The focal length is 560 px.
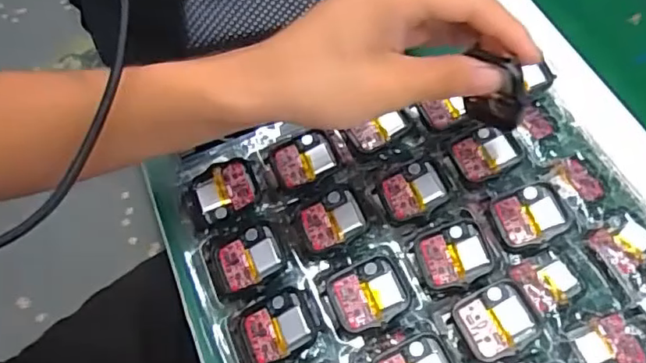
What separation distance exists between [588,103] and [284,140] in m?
0.229

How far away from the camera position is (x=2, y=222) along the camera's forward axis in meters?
1.211

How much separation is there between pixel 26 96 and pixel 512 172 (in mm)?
299

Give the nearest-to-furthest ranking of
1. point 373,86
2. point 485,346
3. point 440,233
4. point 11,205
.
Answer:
1. point 373,86
2. point 485,346
3. point 440,233
4. point 11,205

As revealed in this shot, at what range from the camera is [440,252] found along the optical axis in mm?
338

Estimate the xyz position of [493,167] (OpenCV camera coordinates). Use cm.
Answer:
(11.1, -0.9, 36.0)

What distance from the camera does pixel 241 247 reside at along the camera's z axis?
34.7 cm

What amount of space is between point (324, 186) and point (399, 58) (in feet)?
0.365

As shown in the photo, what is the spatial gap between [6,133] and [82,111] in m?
0.058

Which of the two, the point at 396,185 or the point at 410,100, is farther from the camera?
the point at 396,185

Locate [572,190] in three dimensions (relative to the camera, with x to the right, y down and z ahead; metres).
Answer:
(0.163, 0.006, 0.361)

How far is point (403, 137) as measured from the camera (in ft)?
1.243

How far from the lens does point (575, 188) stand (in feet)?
1.191

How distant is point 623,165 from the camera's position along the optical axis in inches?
15.61

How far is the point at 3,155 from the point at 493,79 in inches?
11.34

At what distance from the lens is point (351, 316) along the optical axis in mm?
321

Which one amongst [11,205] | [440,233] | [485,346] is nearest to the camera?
[485,346]

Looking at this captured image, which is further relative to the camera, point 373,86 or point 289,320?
point 289,320

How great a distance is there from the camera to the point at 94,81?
12.62 inches

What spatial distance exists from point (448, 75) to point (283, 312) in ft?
0.530

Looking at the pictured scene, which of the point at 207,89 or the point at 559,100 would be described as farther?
the point at 559,100

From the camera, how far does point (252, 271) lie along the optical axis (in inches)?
13.38

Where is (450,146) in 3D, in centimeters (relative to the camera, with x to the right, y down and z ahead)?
(8.6, -2.4, 37.4)
